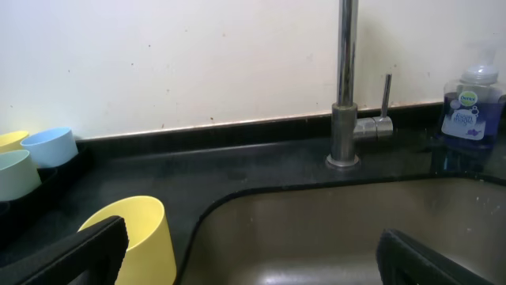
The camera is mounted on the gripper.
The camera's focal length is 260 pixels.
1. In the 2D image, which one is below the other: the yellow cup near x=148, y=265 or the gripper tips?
The yellow cup near x=148, y=265.
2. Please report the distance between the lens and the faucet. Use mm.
378 mm.
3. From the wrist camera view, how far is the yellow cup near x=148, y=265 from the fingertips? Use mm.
159 mm.
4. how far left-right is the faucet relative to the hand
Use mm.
149 mm right.
